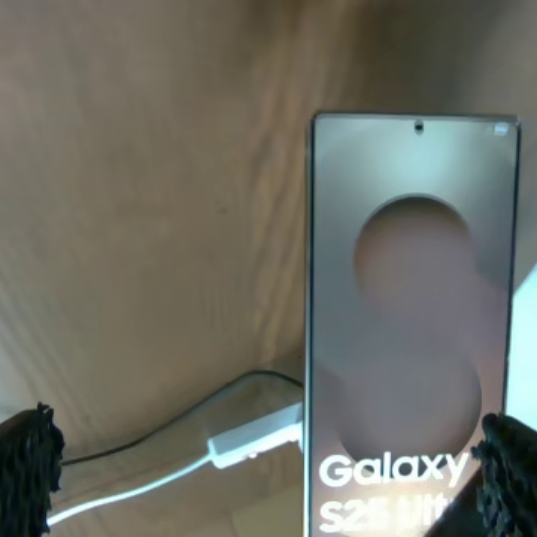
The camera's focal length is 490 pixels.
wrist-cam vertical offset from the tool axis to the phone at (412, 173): up by 0.029 metres
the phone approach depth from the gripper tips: 0.092 metres
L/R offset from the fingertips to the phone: right by 0.045 metres
